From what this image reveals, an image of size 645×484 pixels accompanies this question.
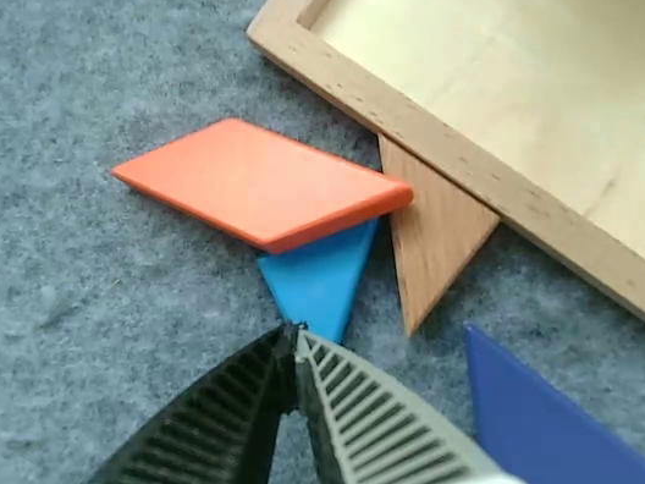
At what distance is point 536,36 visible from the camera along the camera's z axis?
5.03 inches

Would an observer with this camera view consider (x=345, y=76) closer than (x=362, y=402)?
No

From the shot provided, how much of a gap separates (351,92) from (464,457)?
8.2 centimetres

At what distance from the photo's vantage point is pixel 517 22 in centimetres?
12.9

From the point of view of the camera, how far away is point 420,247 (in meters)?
0.120

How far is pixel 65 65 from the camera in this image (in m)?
0.149

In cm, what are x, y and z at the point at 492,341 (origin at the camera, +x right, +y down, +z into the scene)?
(3.7, 2.2, 12.0)

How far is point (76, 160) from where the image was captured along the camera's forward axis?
0.479 feet

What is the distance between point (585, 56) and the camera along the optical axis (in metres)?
0.126

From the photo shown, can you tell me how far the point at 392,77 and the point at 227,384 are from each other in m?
0.079

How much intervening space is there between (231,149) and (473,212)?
2.20 inches

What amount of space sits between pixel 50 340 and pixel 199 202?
5.7 cm

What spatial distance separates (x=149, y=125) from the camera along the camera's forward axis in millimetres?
144

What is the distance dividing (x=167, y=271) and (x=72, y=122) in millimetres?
48

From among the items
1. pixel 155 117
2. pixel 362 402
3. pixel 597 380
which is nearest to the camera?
pixel 362 402

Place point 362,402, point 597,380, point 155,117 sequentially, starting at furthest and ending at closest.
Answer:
point 155,117 → point 597,380 → point 362,402

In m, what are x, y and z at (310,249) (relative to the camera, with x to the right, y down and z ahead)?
(-0.003, 0.002, 0.126)

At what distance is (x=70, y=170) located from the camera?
0.479 feet

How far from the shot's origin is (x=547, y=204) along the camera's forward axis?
118 mm

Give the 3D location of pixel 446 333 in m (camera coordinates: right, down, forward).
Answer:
(0.029, 0.021, 0.127)

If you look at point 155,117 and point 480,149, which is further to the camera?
point 155,117

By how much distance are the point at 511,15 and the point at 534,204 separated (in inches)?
1.80
